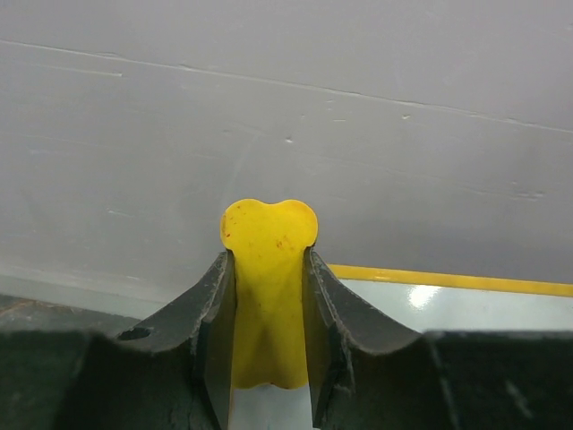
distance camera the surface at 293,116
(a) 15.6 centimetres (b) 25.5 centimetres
b

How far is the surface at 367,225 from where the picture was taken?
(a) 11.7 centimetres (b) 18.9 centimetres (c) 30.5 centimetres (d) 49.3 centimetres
c

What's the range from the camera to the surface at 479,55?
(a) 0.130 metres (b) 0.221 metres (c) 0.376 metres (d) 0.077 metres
b

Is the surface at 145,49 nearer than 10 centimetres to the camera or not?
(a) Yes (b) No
b

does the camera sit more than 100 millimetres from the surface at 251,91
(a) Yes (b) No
a

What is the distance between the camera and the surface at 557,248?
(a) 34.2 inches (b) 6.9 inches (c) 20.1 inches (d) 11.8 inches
d

